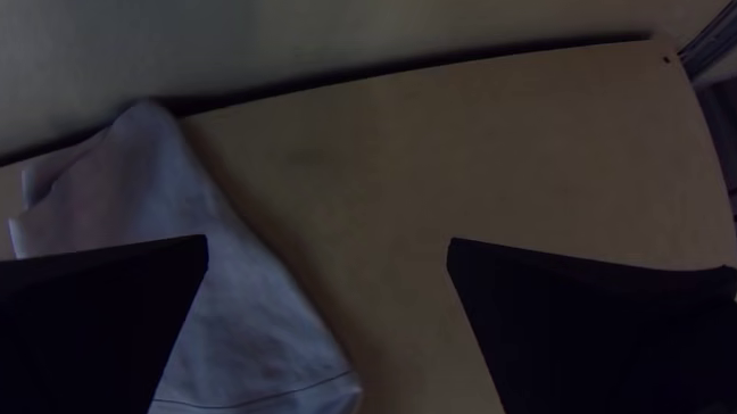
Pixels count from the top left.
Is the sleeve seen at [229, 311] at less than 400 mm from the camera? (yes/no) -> Yes.
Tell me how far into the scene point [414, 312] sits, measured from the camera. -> 195 mm.
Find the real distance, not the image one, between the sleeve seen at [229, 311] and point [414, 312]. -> 94 mm.
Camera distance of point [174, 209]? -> 196 mm.
